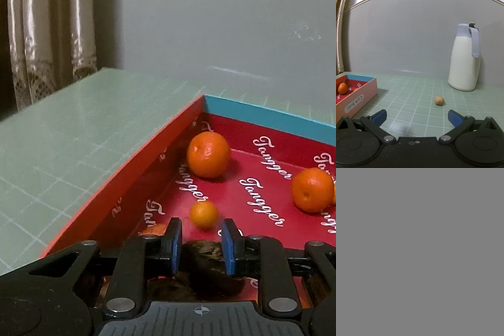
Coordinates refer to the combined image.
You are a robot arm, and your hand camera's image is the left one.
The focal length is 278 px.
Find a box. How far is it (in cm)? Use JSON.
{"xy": [278, 121], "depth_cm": 28.4}
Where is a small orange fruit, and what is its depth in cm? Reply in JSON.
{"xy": [203, 214], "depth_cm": 20.9}
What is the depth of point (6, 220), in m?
0.197
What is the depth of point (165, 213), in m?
0.228
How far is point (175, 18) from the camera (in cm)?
52.4
